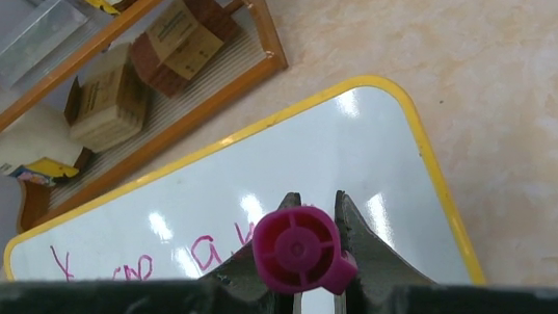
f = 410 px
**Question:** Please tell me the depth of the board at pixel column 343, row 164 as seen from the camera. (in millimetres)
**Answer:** Approx. 210 millimetres.

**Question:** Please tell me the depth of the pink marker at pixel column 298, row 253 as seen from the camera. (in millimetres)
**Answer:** Approx. 75 millimetres.

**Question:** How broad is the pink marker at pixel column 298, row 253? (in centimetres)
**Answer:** Approx. 1.7 centimetres.

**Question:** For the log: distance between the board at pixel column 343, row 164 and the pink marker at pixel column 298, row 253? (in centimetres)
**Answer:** Approx. 13.6 centimetres.

